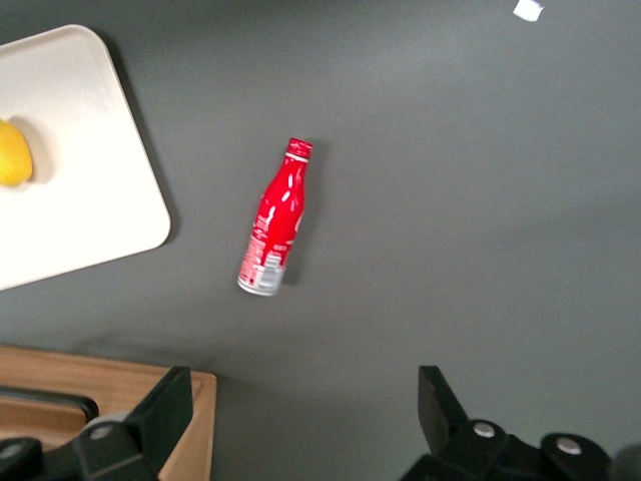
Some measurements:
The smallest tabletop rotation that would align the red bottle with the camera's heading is 14°.
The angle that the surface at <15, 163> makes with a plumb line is 9°.
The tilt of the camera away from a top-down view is 12°.
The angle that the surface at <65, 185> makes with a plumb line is 89°.
